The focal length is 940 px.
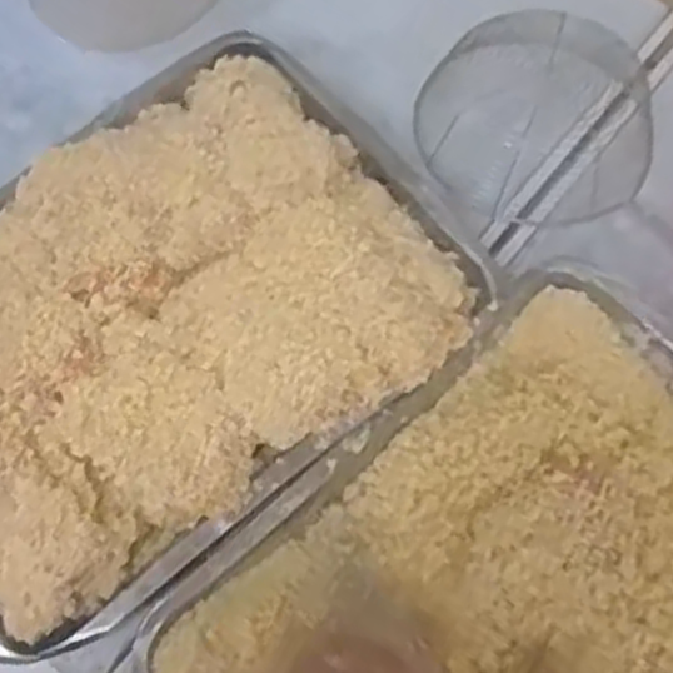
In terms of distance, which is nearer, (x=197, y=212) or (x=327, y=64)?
(x=197, y=212)

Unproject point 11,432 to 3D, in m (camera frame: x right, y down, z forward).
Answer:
(-0.194, 0.058, 0.558)

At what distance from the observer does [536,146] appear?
70.7cm

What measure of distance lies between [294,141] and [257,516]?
24.2cm

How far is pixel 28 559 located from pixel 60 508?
0.032 m

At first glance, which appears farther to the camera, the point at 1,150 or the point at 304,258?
the point at 1,150

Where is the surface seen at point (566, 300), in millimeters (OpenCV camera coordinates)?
(148, -27, 657)

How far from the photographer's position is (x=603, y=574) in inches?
24.20

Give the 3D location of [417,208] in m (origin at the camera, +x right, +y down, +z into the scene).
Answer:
(0.054, -0.088, 0.652)

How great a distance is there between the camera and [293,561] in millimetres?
613

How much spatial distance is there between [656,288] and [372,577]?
0.290m

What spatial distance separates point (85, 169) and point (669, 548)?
0.429 m

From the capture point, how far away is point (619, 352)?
0.656 meters

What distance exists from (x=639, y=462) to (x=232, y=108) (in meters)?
0.339

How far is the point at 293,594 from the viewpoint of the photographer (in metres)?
0.606

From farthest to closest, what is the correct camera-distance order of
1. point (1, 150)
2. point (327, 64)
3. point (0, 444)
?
point (327, 64)
point (1, 150)
point (0, 444)

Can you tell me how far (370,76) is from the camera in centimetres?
76.7

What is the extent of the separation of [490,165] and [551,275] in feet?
0.307

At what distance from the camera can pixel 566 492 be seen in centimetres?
62.4

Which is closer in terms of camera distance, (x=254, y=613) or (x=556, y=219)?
(x=254, y=613)

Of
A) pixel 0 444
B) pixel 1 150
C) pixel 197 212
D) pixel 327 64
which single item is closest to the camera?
pixel 0 444

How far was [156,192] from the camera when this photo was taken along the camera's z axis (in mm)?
613

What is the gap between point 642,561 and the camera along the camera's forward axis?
626 mm
